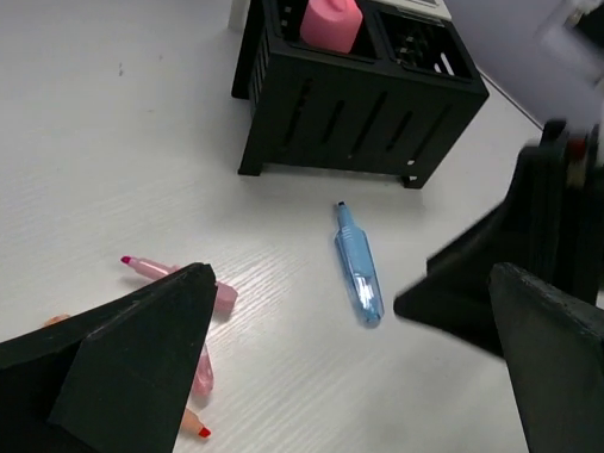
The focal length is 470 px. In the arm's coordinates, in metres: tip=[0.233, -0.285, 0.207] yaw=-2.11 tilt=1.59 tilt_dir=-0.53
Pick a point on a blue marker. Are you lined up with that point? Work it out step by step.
Blue marker: pixel (356, 279)
Where the gripper would land, going straight down: (243, 438)
Gap right in the picture ≈ 0.069 m
Gap up in the picture ≈ 0.126 m
Picture right, in the arm's axes = (cos(yaw), sin(yaw)) = (cos(-2.11), sin(-2.11)) = (-0.513, -0.858)
Picture up, in the arm's axes = (-sin(yaw), cos(yaw)) = (0.858, -0.513)
Move = gap right × picture right + gap up × picture up = 0.069 × (-0.513, -0.858) + 0.126 × (0.858, -0.513) = (0.073, -0.124) m
New position = tip + move = (0.233, -0.285) + (0.073, -0.124) = (0.306, -0.409) m
Distance to move = √(0.073² + (-0.124)²) = 0.144 m
Lined up (within 0.02 m)? 0.144 ≥ 0.02, so no
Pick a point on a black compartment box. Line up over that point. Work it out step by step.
Black compartment box: pixel (343, 120)
Where the gripper would land, going straight down: (243, 438)
Gap right in the picture ≈ 0.029 m
Gap up in the picture ≈ 0.224 m
Picture right, in the arm's axes = (cos(yaw), sin(yaw)) = (cos(-2.11), sin(-2.11)) = (-0.513, -0.858)
Picture up, in the arm's axes = (-sin(yaw), cos(yaw)) = (0.858, -0.513)
Move = gap right × picture right + gap up × picture up = 0.029 × (-0.513, -0.858) + 0.224 × (0.858, -0.513) = (0.177, -0.140) m
New position = tip + move = (0.233, -0.285) + (0.177, -0.140) = (0.410, -0.425) m
Distance to move = √(0.177² + (-0.140)²) = 0.226 m
Lined up before moving (within 0.02 m)? 0.226 ≥ 0.02, so no
